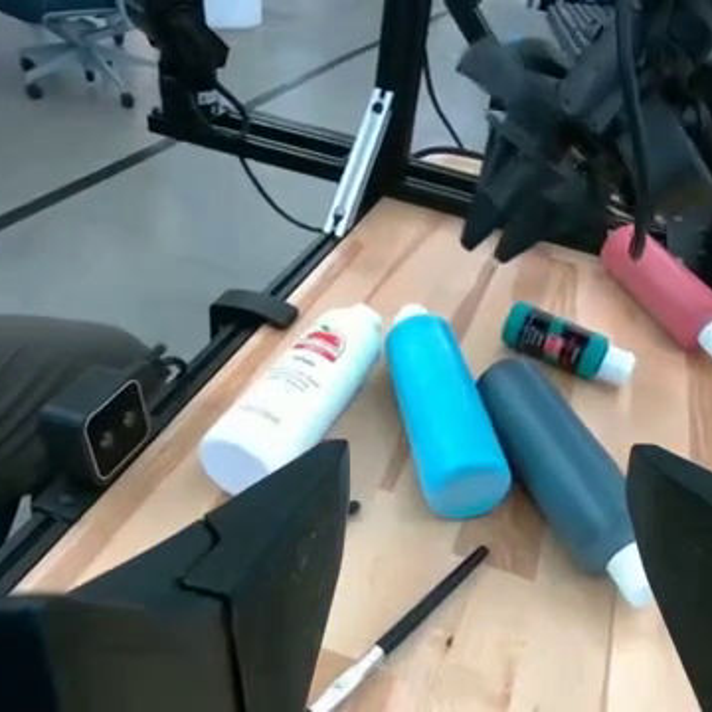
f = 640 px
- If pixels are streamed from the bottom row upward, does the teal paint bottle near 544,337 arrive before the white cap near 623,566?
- no
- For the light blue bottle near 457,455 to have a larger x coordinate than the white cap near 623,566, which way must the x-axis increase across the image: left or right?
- left
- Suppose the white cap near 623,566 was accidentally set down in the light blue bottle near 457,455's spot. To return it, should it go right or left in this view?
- right
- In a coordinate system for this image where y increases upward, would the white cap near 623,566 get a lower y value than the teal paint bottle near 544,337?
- yes
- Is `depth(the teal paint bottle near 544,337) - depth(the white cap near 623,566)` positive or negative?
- positive
